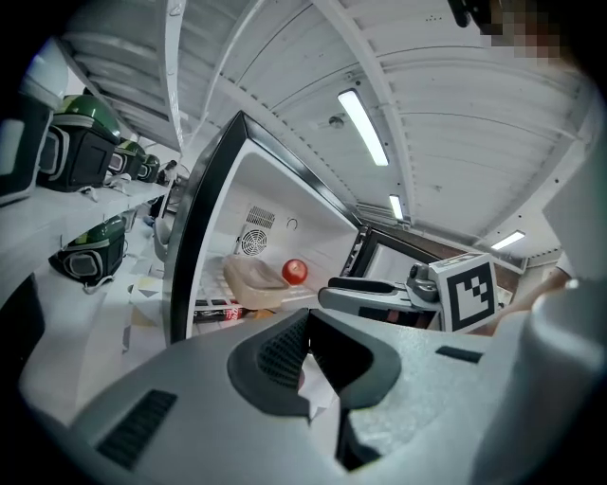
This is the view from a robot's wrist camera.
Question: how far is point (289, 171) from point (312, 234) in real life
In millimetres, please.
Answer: 330 millimetres

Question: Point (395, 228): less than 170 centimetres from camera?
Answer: no

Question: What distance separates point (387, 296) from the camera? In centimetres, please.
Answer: 12.3 centimetres

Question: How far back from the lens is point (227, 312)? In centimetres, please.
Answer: 34.3 centimetres

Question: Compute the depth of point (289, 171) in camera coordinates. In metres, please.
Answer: 0.179 metres

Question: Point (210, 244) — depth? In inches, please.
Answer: 12.5 inches

